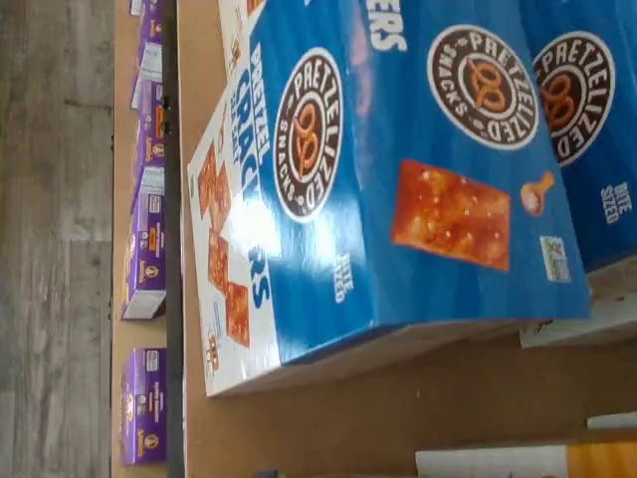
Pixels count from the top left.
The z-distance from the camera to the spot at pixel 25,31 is 113.0 cm.
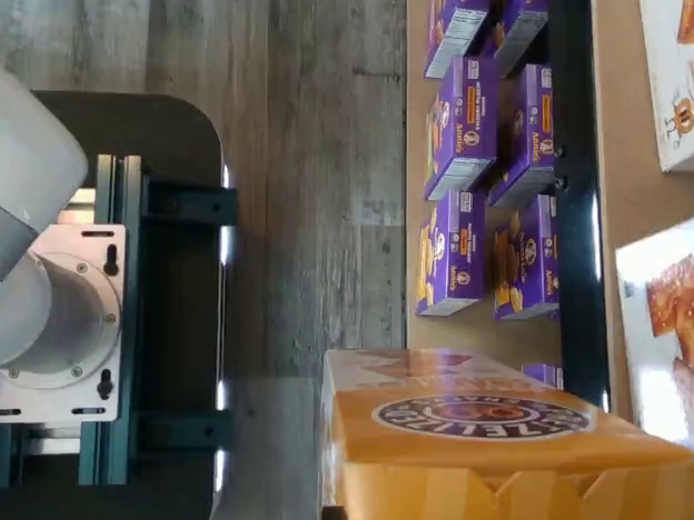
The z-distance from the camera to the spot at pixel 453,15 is 91.1 cm.
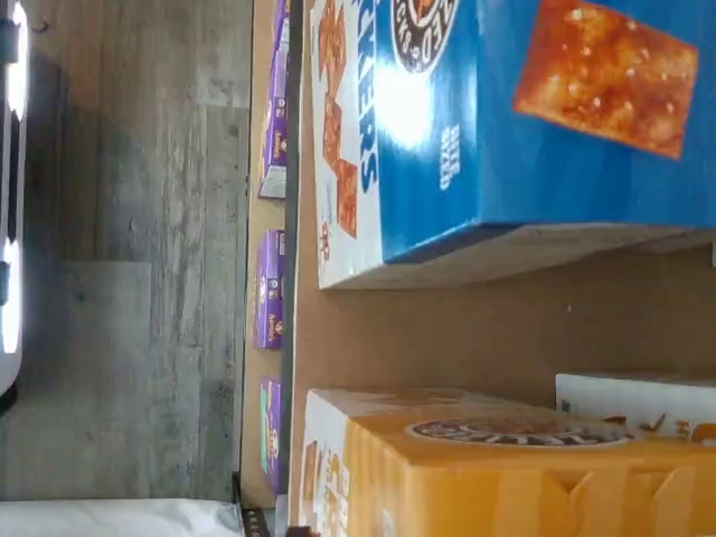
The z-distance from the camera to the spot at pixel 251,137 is 100.2 cm.
